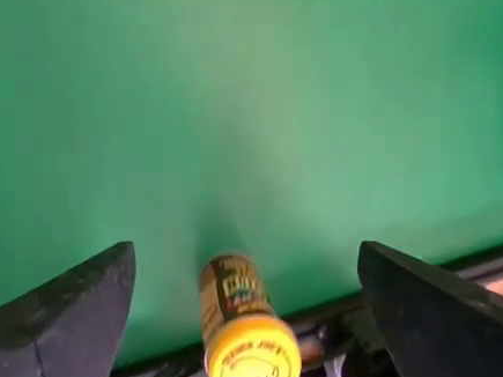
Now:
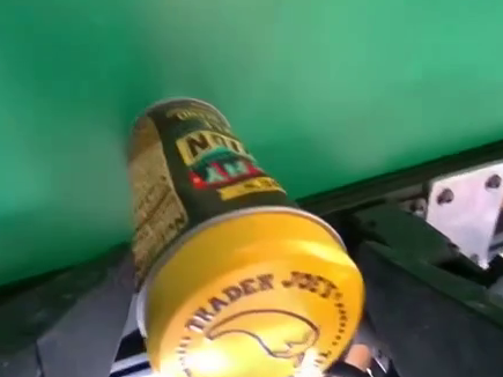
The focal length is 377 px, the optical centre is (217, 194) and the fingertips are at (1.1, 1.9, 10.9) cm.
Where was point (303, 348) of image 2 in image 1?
out of view
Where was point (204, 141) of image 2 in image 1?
[234, 282]
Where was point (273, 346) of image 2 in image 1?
[259, 375]
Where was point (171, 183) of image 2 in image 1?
[218, 304]
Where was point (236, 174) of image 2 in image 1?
[245, 300]
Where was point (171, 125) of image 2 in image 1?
[220, 271]
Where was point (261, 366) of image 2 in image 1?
out of view
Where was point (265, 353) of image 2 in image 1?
out of view
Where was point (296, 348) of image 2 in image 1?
out of view
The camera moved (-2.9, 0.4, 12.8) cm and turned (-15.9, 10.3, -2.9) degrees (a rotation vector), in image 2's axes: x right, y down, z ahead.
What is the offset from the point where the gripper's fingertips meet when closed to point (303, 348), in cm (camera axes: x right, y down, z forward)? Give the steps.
In image 1: out of view, so can't triangulate
Estimated depth ~ 9.2 cm
Right of the camera = (x - centre x) * depth / focal length = (303 - 217) * 9.2 / 377 = 2.1 cm
Down from the camera = (y - centre y) * depth / focal length = (348 - 194) * 9.2 / 377 = 3.8 cm
From the fingertips = (right, down, depth) - fingertips = (2.1, 3.8, 9.2) - (1.1, 1.9, 10.9) = (1.0, 1.9, -1.7) cm
Is that point where the fingertips would close? maybe
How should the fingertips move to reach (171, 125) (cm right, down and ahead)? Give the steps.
In image 1: (220, 271)
Lens distortion: small
Without the rotation = (220, 271) rotated by (15.9, -10.3, 2.9) degrees = (150, 164)
Shift in y = 164 - 125 = 39 px
Pixels from centre = 164 - 194 = -30 px
Depth = (focal length * move down - pixels from centre * move ahead) / shift = (377 * 0.4 - (-30) * 12.8) / 39 = (150.8 - (-384)) / 39 = 534.8 / 39 = 13.7 cm
Right of the camera = (x - centre x) * depth / focal length = (171 - 217) * 13.7 / 377 = -1.7 cm
Down from the camera = (y - centre y) * depth / focal length = (125 - 194) * 13.7 / 377 = -2.5 cm
From the fingertips = (right, down, depth) - fingertips = (-1.7, -2.5, 13.7) - (1.1, 1.9, 10.9) = (-2.8, -4.4, 2.8) cm
Is that point where the fingertips would close? no
